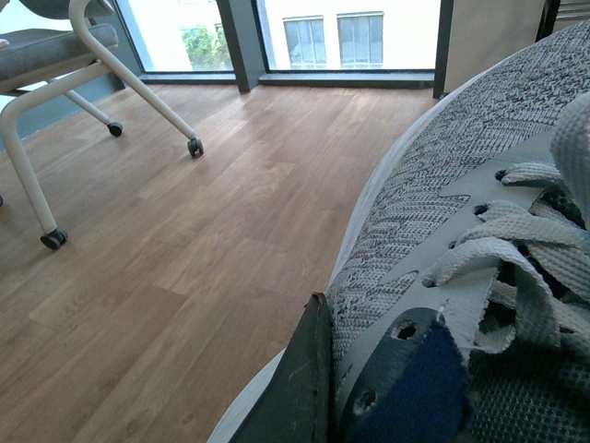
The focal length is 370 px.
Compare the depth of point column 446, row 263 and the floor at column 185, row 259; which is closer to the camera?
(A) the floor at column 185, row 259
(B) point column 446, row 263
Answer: B
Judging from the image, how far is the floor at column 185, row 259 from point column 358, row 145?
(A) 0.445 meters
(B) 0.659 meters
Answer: B
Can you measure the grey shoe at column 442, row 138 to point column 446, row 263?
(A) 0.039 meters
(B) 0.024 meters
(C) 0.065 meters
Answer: C
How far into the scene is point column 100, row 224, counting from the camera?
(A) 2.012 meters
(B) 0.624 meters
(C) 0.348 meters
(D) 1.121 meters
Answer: D
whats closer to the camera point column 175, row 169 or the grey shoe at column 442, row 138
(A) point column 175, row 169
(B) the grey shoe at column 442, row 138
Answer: B
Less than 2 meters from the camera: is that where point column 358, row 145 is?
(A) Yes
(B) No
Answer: A
